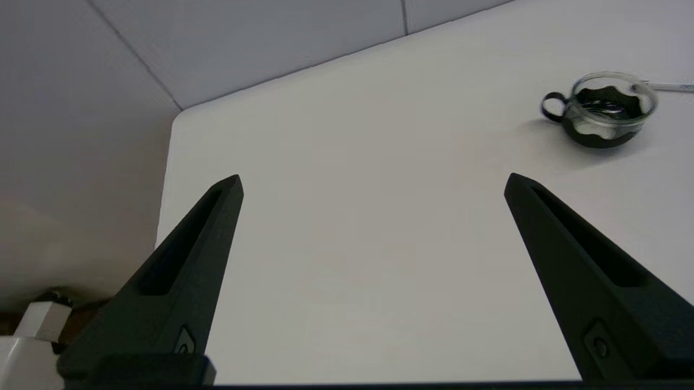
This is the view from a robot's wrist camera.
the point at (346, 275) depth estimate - 37.4 centimetres
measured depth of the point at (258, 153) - 50.3 centimetres
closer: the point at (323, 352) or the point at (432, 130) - the point at (323, 352)
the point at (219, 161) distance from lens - 51.4 centimetres
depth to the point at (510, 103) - 44.6 centimetres
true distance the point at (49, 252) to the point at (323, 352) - 91.1 centimetres
